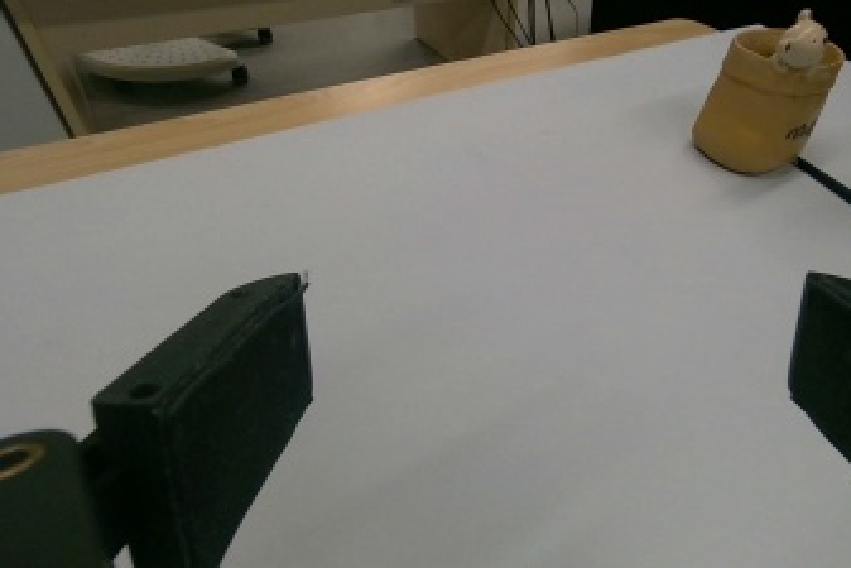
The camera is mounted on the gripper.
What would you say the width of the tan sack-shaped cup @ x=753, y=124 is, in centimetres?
Best guess: 7.0 centimetres.
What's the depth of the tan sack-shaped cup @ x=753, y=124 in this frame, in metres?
0.362 metres, roughly.
